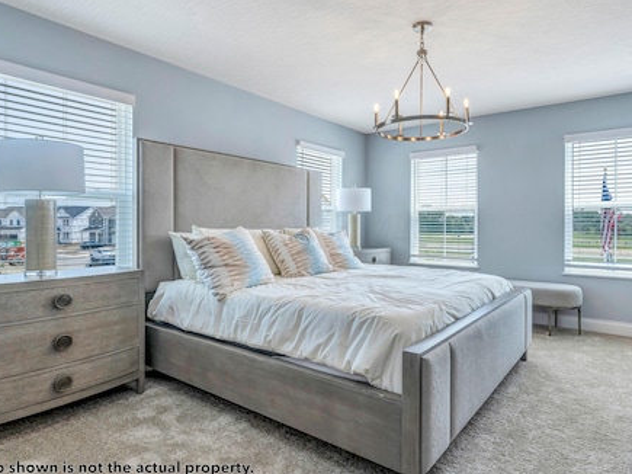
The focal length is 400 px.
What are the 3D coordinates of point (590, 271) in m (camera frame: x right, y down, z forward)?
(2.95, 0.36, 4.15)

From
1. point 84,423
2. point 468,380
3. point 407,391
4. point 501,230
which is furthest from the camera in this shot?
point 501,230

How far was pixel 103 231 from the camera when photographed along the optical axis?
3.13 meters

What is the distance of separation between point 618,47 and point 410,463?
3.22 m

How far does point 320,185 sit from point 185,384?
8.84ft

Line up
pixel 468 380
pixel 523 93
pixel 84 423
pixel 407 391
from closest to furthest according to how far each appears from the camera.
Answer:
pixel 407 391, pixel 468 380, pixel 84 423, pixel 523 93

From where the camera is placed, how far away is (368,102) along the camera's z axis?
4330mm

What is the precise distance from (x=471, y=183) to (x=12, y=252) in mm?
4523

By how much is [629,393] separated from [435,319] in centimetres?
176

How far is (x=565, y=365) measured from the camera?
3.14m

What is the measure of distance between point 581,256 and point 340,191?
2.78 meters

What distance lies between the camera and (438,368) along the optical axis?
1.71 m

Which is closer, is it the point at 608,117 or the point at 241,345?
the point at 241,345

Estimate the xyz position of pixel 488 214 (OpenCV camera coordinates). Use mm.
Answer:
(2108, -276, 4759)

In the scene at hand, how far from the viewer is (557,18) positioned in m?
2.44

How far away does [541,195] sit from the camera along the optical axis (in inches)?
172

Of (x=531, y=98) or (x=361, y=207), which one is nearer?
(x=531, y=98)

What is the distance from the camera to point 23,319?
7.44ft

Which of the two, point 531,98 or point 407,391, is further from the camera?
point 531,98

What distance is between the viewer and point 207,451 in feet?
6.81

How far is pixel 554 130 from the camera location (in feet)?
14.0

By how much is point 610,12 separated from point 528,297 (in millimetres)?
2028

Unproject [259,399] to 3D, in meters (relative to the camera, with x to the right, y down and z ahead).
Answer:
(-0.30, 0.88, 2.26)
